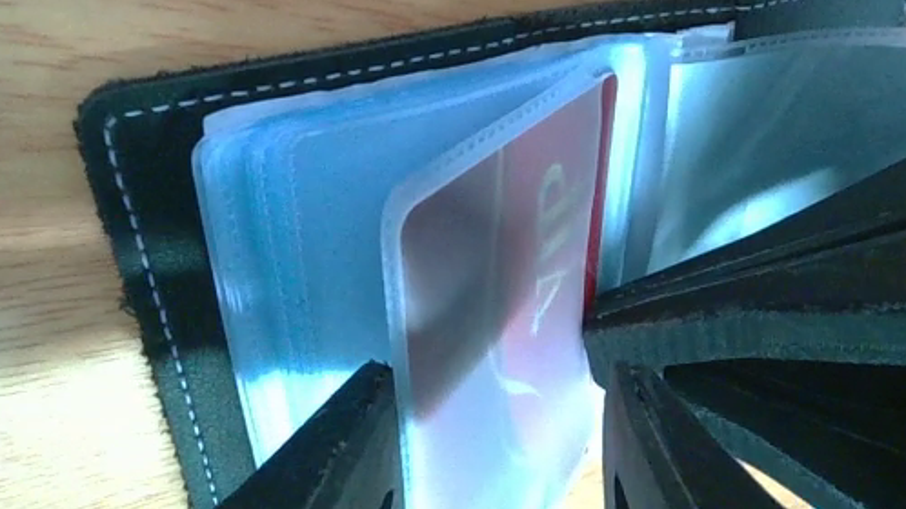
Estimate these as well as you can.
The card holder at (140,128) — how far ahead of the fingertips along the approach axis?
Around 0.5 centimetres.

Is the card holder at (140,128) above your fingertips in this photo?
Yes.

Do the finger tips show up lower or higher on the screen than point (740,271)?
Lower.

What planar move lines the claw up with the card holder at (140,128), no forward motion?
4.4 centimetres to the left and 3.8 centimetres up.

